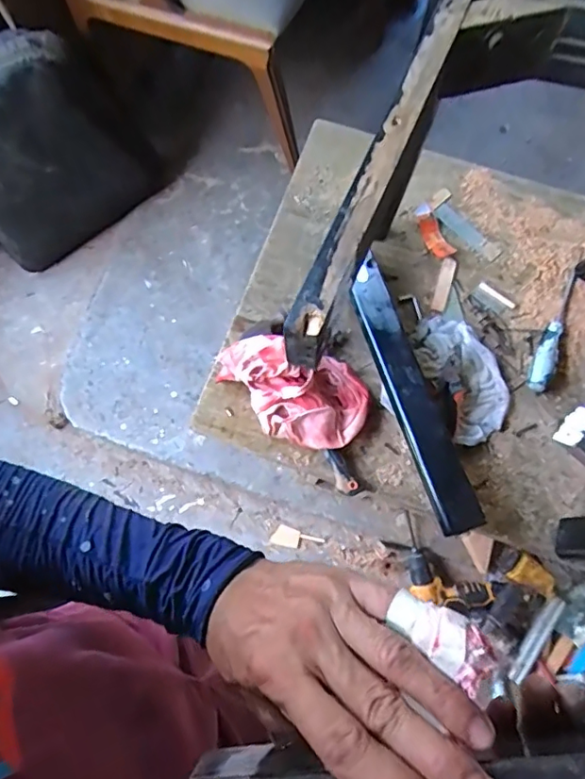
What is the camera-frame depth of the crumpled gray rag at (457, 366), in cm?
74.4
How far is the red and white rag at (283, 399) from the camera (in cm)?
71.4
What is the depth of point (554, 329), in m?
0.759
